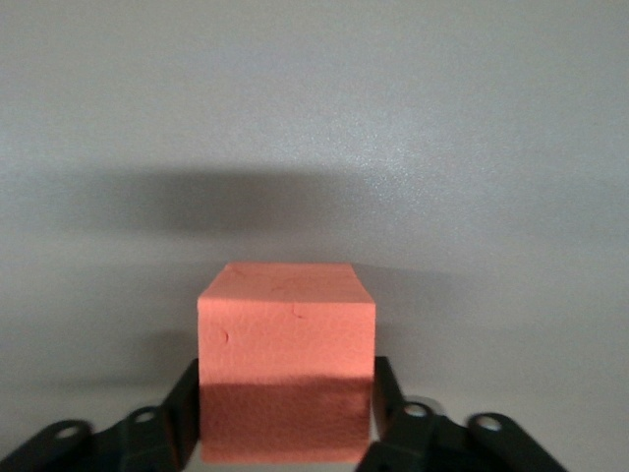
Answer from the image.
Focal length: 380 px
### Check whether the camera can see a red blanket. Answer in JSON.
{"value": false}

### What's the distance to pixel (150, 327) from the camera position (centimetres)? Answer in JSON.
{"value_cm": 18.8}

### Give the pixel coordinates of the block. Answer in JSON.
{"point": [285, 360]}

